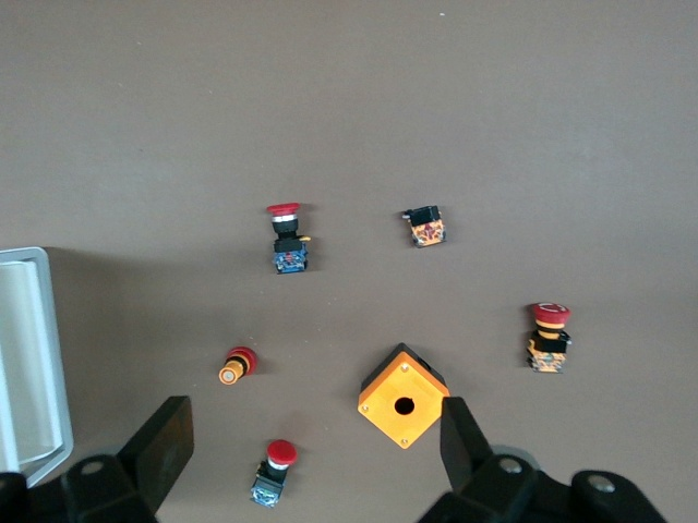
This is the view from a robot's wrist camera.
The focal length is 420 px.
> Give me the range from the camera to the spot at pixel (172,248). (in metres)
0.516 metres
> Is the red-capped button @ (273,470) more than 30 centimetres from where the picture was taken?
yes
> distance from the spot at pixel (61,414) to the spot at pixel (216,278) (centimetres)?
28.4 centimetres
